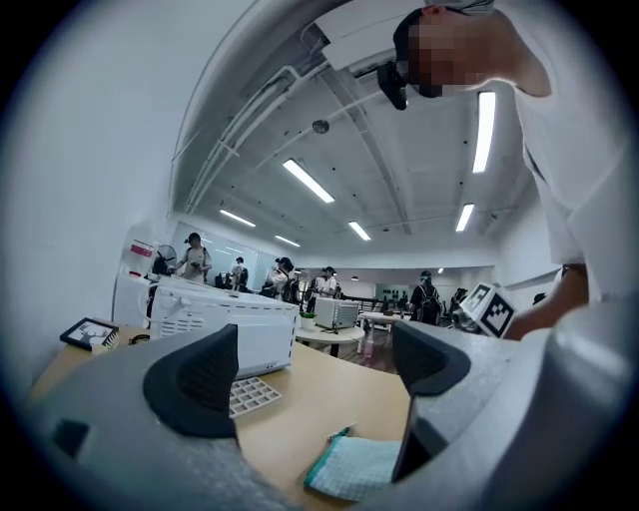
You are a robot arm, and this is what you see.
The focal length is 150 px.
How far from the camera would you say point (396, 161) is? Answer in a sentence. Point (396, 161) sits 2.45 m from the camera.
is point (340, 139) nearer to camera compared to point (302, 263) Yes.
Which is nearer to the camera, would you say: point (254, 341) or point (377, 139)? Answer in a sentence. Between point (254, 341) and point (377, 139), the one that comes first in depth is point (254, 341).
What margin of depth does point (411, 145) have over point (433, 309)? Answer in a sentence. The difference in camera distance, point (411, 145) minus point (433, 309), is 0.28 m.
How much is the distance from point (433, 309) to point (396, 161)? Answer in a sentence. The distance from point (433, 309) to point (396, 161) is 2.65 m.
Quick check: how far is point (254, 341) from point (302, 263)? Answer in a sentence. From point (254, 341) to point (302, 263) it is 6.04 m.
